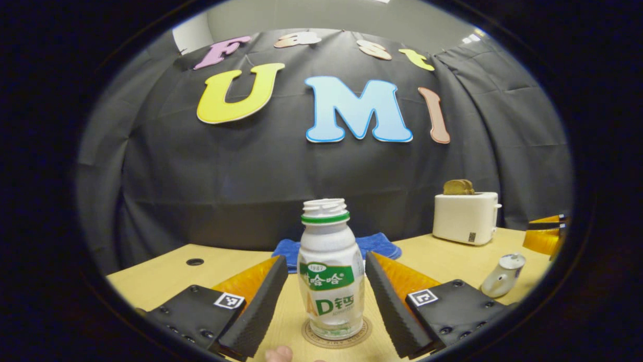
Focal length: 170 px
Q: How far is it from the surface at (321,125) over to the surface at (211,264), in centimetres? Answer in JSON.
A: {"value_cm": 56.4}
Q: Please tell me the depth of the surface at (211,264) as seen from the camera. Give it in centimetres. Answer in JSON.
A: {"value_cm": 33.2}
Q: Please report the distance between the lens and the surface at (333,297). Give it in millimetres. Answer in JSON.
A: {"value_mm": 98}
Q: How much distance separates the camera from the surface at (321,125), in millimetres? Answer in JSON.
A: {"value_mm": 482}
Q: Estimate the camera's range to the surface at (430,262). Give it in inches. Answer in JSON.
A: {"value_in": 11.8}
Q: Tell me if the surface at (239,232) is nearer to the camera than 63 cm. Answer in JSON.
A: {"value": true}
